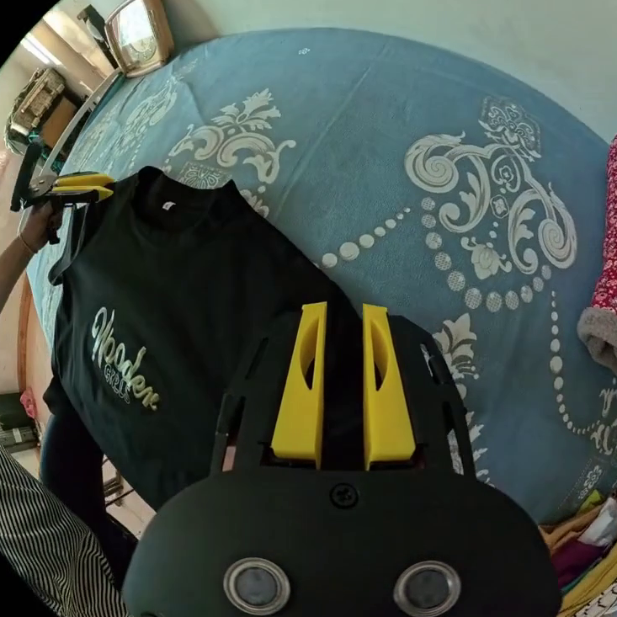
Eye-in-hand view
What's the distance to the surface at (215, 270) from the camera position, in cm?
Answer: 24.3 centimeters
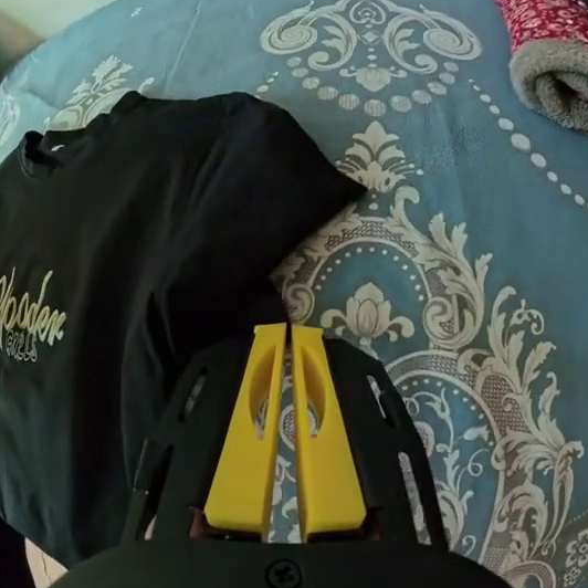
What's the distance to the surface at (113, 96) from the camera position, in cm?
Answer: 32.1 centimeters
